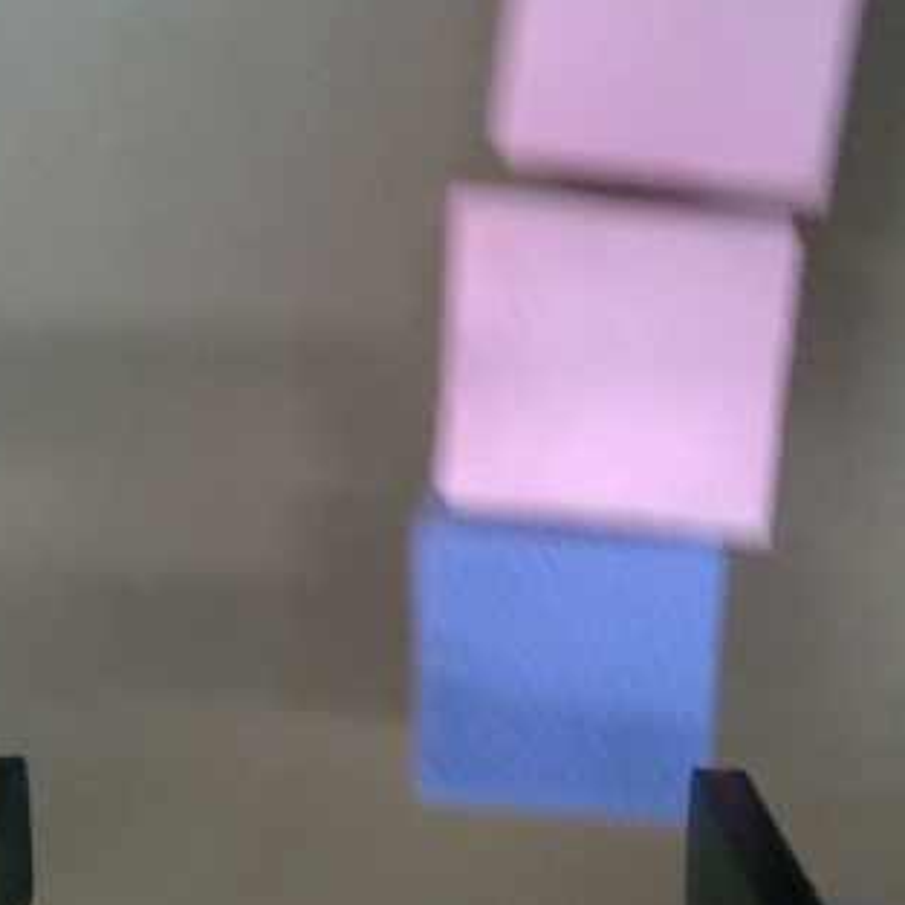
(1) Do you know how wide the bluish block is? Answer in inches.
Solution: 2.3
